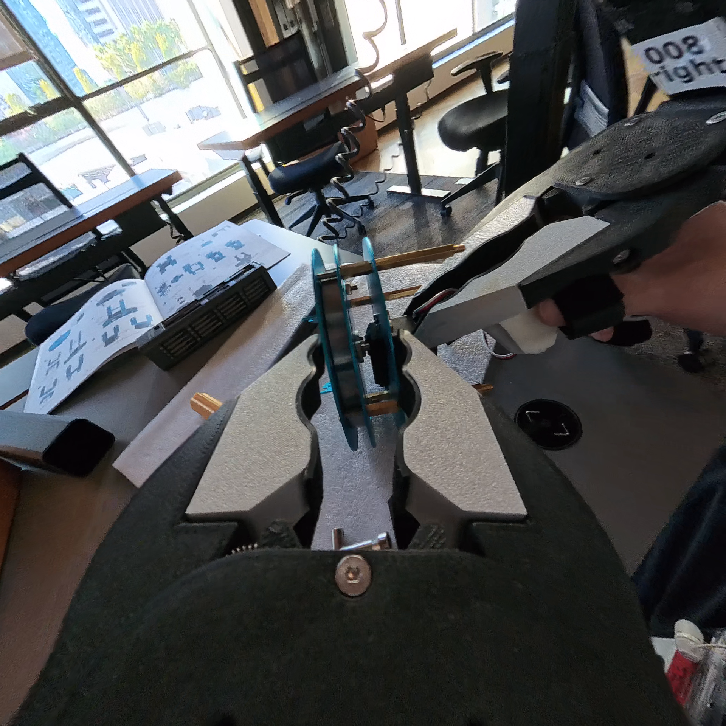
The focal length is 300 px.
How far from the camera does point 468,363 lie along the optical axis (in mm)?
230

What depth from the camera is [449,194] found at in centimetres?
201.2

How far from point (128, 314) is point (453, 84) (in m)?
5.07

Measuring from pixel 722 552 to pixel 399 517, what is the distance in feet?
0.72

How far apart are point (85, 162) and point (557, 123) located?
3482 mm

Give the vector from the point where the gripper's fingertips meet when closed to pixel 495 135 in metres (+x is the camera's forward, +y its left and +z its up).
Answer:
(1.185, -0.584, 0.985)

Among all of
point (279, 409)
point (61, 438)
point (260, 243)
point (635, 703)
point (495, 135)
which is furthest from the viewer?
point (495, 135)

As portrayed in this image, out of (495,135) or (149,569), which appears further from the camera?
(495,135)

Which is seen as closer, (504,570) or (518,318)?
(504,570)

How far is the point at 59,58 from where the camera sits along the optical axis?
7.151 feet

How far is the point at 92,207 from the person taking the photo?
1.15 metres

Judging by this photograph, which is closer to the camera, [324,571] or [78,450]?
[324,571]

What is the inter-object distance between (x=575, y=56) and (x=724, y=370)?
0.93 meters

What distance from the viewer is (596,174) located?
142 millimetres

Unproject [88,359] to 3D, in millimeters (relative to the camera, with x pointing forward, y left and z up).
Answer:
(415, 374, 4)

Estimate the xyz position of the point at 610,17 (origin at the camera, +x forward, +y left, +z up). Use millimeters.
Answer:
(123, -100, 139)

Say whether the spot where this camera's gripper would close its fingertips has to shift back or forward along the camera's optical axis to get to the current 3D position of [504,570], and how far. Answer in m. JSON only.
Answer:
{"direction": "back", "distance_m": 0.102}

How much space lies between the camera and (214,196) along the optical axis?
2.88 m

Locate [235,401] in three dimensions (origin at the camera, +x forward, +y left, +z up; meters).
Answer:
(0.093, 0.039, -0.012)

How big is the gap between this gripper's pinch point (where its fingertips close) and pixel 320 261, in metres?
0.04

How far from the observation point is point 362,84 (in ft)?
4.26

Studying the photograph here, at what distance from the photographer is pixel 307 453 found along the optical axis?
0.08m

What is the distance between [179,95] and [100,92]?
0.57 meters

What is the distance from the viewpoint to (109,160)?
255.4 centimetres

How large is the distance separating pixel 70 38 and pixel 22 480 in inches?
138.73

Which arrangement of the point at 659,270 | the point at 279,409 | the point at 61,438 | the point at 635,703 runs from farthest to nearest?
the point at 61,438 > the point at 659,270 > the point at 279,409 > the point at 635,703

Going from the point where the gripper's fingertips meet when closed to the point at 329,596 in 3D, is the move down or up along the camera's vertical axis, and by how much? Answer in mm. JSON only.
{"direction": "down", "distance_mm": 51}
